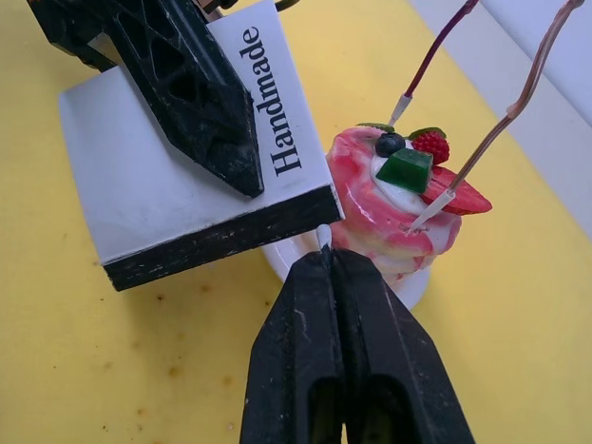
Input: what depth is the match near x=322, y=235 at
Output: 11.2cm
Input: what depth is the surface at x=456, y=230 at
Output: 18.5cm
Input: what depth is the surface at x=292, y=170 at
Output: 11.3cm
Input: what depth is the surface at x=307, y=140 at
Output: 11.4cm
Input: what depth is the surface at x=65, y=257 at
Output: 17.5cm
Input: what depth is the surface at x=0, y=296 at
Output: 15.7cm
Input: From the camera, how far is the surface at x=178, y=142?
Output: 11.5cm
